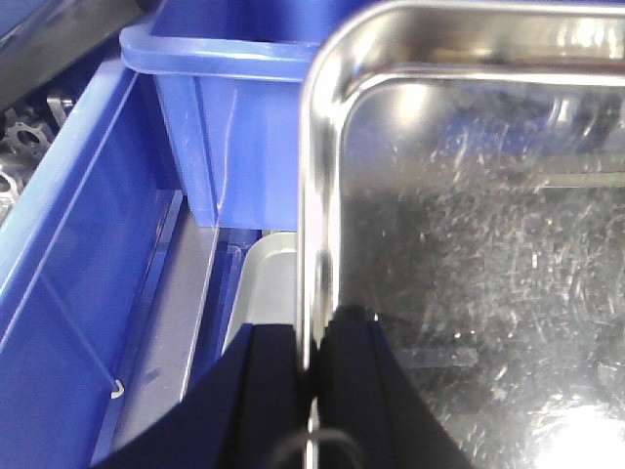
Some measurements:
Along the optical axis, what's the offset from pixel (482, 108) to pixel (120, 183), in inches?
7.2 inches
how far is pixel (520, 267) from pixel (142, 16) in real life
Answer in inches.
10.0 inches
Is pixel (520, 267) or pixel (280, 266) the nearer one?
pixel (520, 267)
Tell me the distance from the viewpoint to pixel (264, 374). Answer in inches.
3.7 inches
Would you say pixel (382, 85) or pixel (142, 16) is farther from the camera?
pixel (142, 16)
